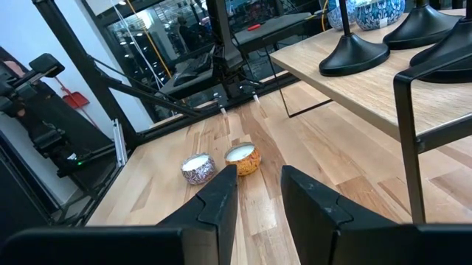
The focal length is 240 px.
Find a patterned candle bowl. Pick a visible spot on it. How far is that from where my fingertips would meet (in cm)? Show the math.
Where the fingertips would meet: at (264, 174), depth ~ 10.9 cm
Patterned candle bowl: at (199, 168), depth ~ 42.8 cm
Ahead = object depth - fingertip depth = 42.8 - 10.9 = 31.9 cm
Right of the fingertips ~ -8.5 cm
Down from the fingertips ~ 4.5 cm
Straight-line distance = sqrt(ahead**2 + right**2 + down**2) = sqrt(31.9**2 + (-8.5)**2 + 4.5**2) = 33.3 cm
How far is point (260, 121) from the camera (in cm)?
59.0
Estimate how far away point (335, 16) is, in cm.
41.1
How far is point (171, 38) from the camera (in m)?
3.52
